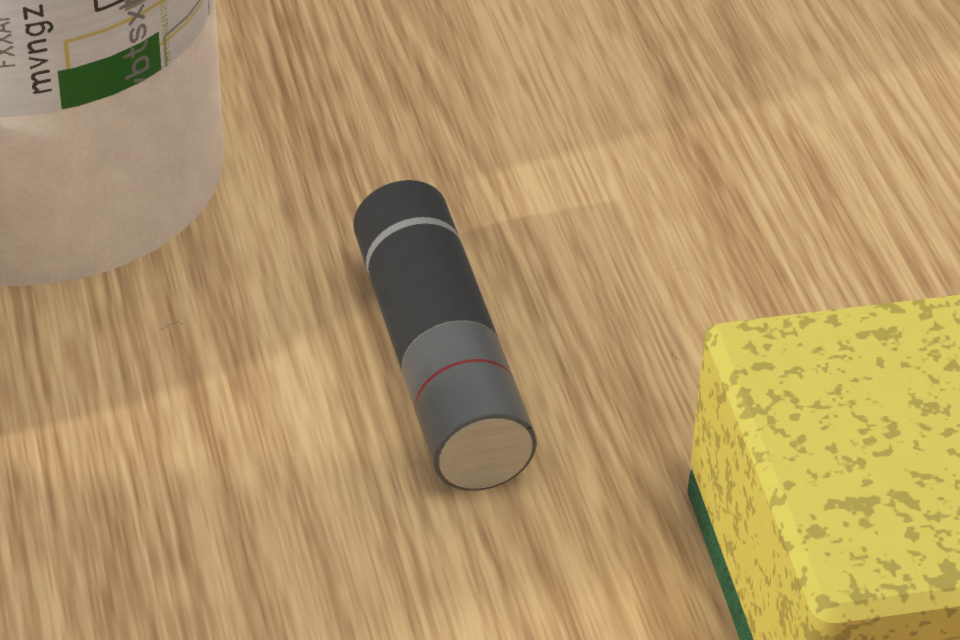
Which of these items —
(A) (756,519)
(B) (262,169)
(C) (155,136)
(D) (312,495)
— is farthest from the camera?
(B) (262,169)

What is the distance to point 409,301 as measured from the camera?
0.45 m

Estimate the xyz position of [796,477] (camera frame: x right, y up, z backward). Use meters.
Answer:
(0.049, -0.024, -0.390)

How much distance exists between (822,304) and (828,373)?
0.07 m

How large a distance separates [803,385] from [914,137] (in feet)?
0.42

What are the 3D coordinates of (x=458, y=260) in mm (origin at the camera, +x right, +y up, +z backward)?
(-4, 11, -461)

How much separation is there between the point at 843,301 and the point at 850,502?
10.0 cm

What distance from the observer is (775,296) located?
0.48 m

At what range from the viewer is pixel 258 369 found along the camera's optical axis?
46.3cm

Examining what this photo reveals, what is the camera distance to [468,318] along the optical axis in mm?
448

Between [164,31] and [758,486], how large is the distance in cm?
14.2

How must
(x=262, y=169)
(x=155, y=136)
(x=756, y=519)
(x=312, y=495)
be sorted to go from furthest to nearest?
1. (x=262, y=169)
2. (x=155, y=136)
3. (x=312, y=495)
4. (x=756, y=519)

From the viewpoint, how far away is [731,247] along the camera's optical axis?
491mm

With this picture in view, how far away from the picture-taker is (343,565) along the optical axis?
16.83 inches

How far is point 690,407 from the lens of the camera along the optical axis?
1.502ft

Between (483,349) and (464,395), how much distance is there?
0.01 meters

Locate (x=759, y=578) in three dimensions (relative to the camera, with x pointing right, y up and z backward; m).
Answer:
(0.044, -0.041, -0.399)

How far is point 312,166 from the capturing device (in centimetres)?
50.7

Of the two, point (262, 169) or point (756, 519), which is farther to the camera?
point (262, 169)

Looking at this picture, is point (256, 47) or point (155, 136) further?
point (256, 47)

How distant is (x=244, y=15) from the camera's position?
54.5 centimetres

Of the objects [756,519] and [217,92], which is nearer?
[756,519]

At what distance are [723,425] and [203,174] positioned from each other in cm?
13.1
